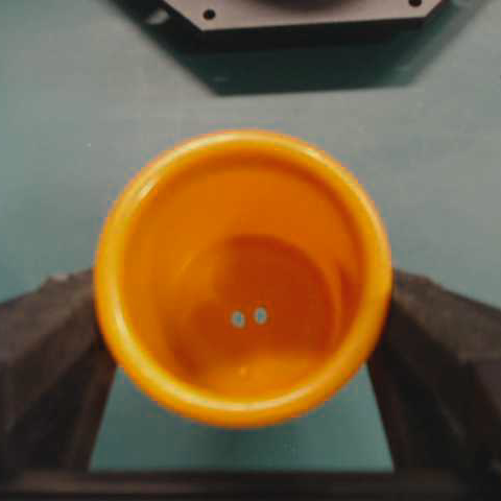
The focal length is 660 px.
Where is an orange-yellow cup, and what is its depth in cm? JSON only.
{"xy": [244, 265], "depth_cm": 15.8}
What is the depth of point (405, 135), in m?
0.23
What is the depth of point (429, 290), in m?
0.12
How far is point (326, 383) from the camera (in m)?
0.11
